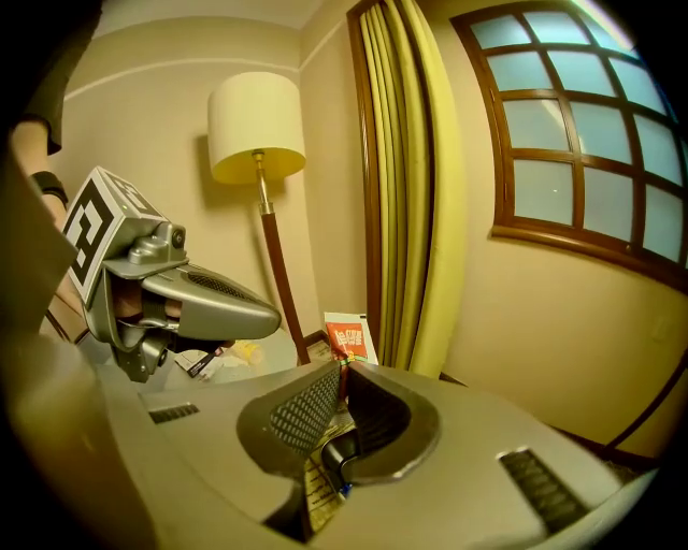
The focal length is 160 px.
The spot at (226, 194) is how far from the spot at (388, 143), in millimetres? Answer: 844
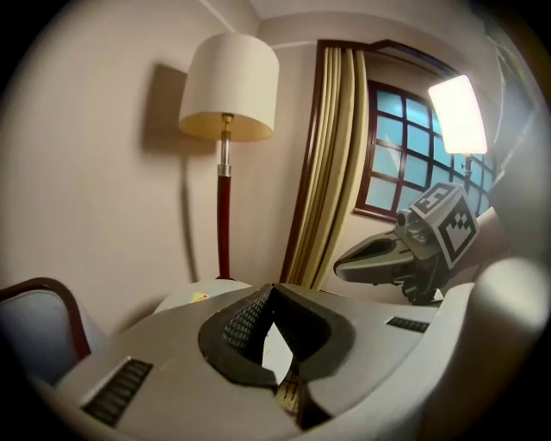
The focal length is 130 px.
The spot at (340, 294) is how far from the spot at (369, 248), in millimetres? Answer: 1291
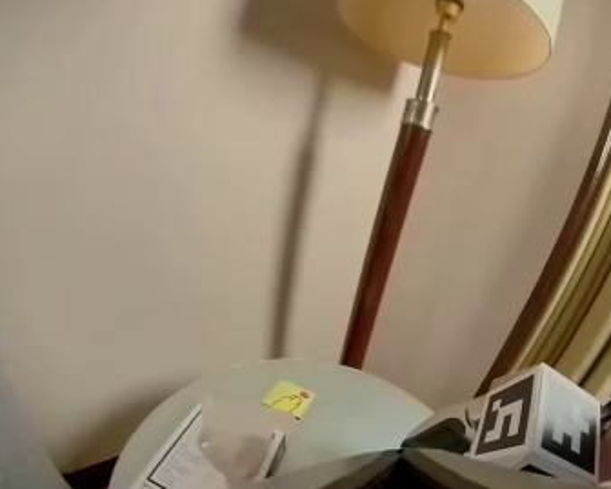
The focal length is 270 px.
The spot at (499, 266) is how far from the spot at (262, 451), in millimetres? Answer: 719
